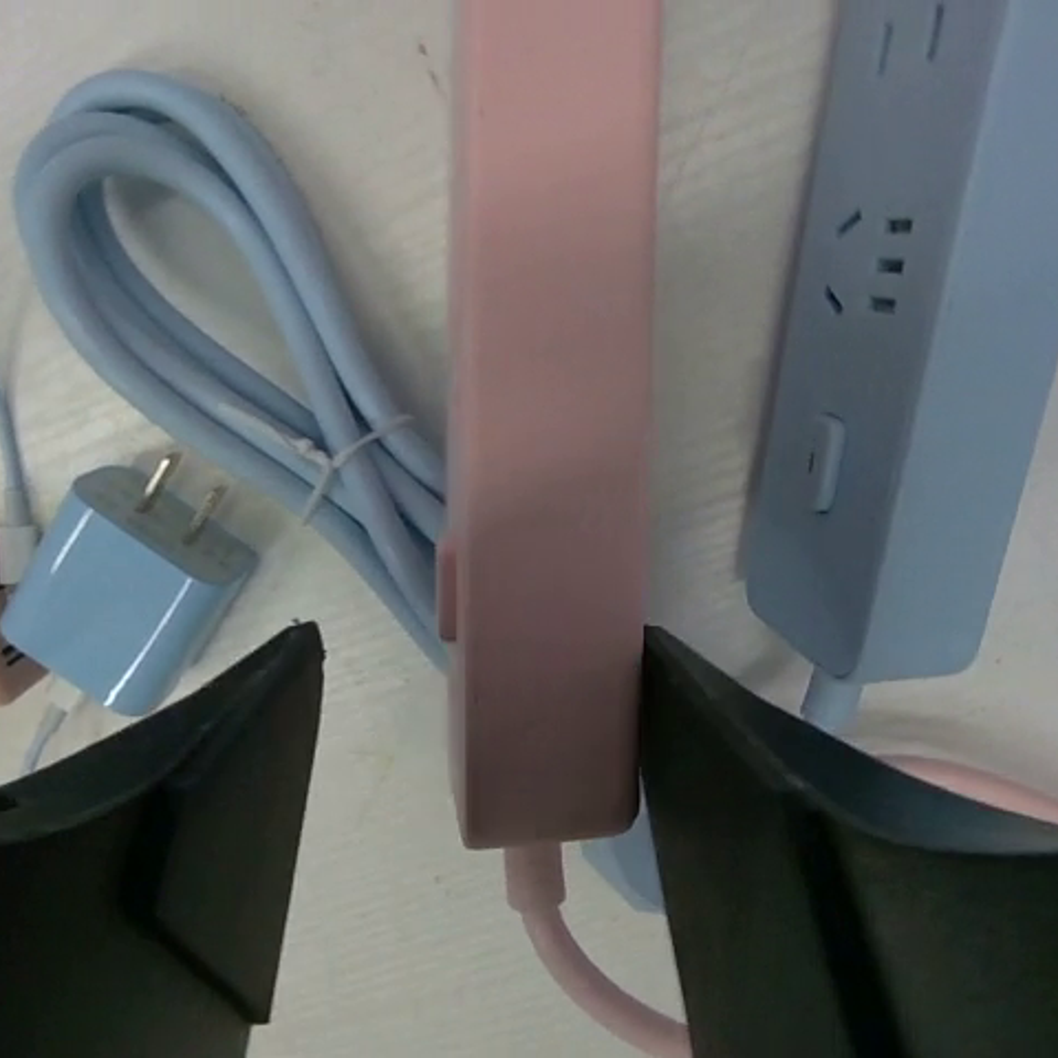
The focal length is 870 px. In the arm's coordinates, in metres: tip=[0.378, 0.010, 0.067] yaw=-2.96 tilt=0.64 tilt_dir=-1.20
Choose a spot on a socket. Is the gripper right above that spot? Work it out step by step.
Socket: pixel (977, 111)
Going straight down, the gripper lands at: (474, 647)
Offset right in the picture ≈ 0.076 m
Offset up in the picture ≈ 0.086 m
Picture right, in the arm's axes = (cos(yaw), sin(yaw)) = (cos(-2.96), sin(-2.96)) = (-0.984, -0.181)
Picture up, in the arm's axes = (-sin(yaw), cos(yaw)) = (0.181, -0.984)
Move = offset right × picture right + offset up × picture up = 0.076 × (-0.984, -0.181) + 0.086 × (0.181, -0.984) = (-0.059, -0.098) m
Target = tip + move = (0.378, 0.010) + (-0.059, -0.098) = (0.319, -0.088) m
Distance to move = √((-0.059)² + (-0.098)²) = 0.114 m
Lined up (within 0.02 m)? 0.114 ≥ 0.02, so no
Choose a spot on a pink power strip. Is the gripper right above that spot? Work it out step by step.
Pink power strip: pixel (556, 76)
Going straight down, the gripper lands at: (474, 647)
Offset right in the picture ≈ 0.014 m
Offset up in the picture ≈ 0.086 m
Picture right, in the arm's axes = (cos(yaw), sin(yaw)) = (cos(-2.96), sin(-2.96)) = (-0.984, -0.181)
Picture up, in the arm's axes = (-sin(yaw), cos(yaw)) = (0.181, -0.984)
Move = offset right × picture right + offset up × picture up = 0.014 × (-0.984, -0.181) + 0.086 × (0.181, -0.984) = (0.002, -0.087) m
Target = tip + move = (0.378, 0.010) + (0.002, -0.087) = (0.380, -0.077) m
Distance to move = √(0.002² + (-0.087)²) = 0.087 m
Lined up (within 0.02 m)? 0.087 ≥ 0.02, so no
